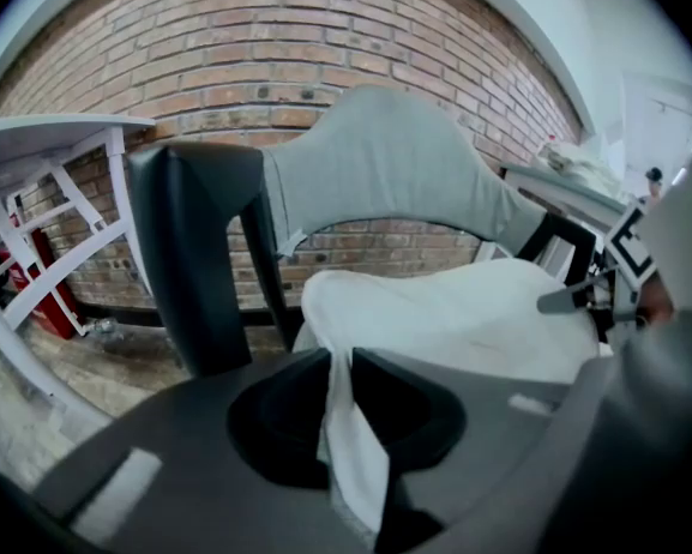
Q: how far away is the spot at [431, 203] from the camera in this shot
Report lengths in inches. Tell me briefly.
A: The spot at [431, 203] appears at a camera distance of 13.7 inches.
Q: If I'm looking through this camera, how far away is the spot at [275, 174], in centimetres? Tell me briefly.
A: The depth of the spot at [275, 174] is 14.0 centimetres.
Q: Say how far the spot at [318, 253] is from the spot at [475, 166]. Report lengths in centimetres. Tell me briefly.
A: As the crow flies, the spot at [318, 253] to the spot at [475, 166] is 49.4 centimetres.
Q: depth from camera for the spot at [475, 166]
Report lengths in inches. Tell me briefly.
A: The camera is separated from the spot at [475, 166] by 11.6 inches.
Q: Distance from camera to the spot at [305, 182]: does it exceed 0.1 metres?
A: yes
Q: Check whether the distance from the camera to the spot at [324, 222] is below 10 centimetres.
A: no
